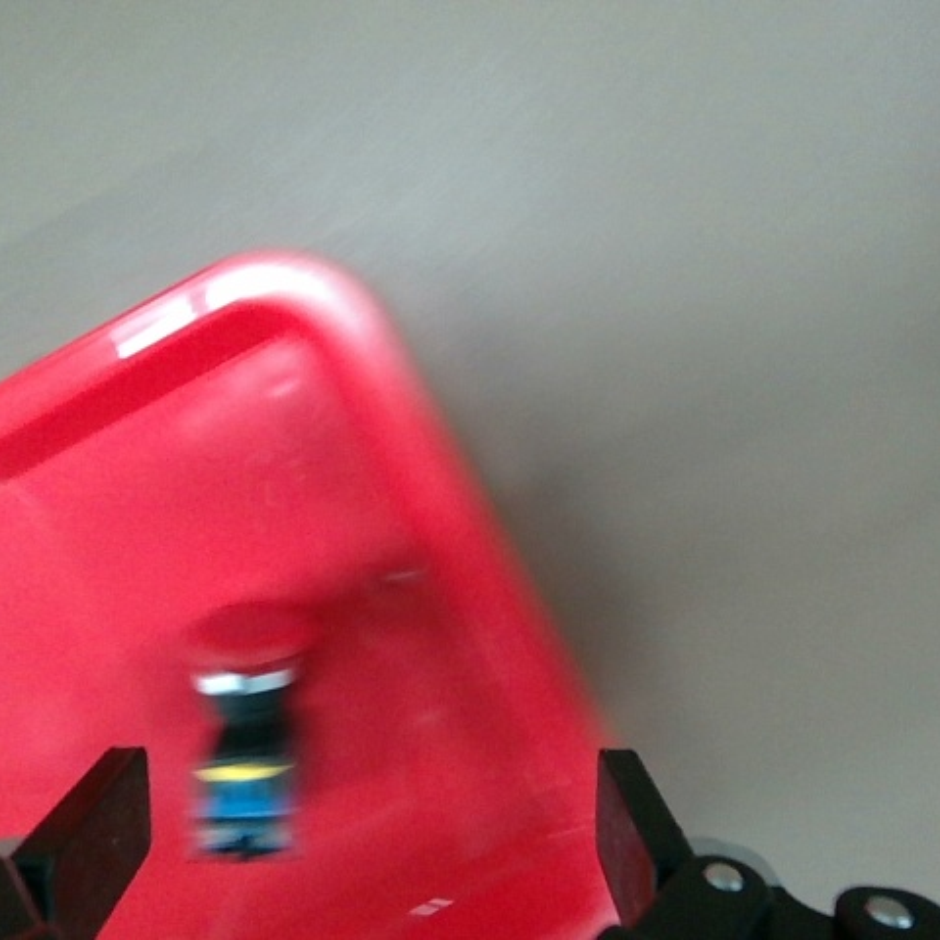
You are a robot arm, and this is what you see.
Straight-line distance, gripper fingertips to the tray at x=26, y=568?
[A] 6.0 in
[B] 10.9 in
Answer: [A] 6.0 in
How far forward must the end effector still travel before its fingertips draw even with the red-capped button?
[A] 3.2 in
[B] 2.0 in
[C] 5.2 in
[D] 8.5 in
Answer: [A] 3.2 in
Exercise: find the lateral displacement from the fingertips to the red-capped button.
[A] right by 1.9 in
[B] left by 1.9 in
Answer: [B] left by 1.9 in
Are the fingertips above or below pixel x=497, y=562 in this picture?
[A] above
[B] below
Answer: [B] below
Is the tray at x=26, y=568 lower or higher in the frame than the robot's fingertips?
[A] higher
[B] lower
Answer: [A] higher
